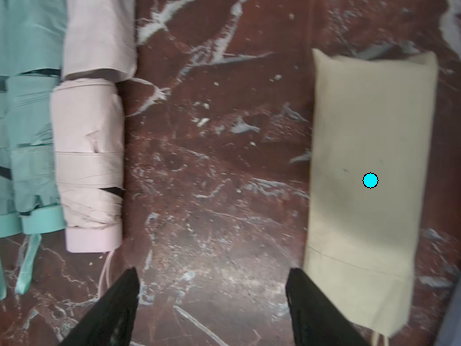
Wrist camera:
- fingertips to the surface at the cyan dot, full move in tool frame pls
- 3.9 inches right, 0.4 inches up and 2.2 inches forward.
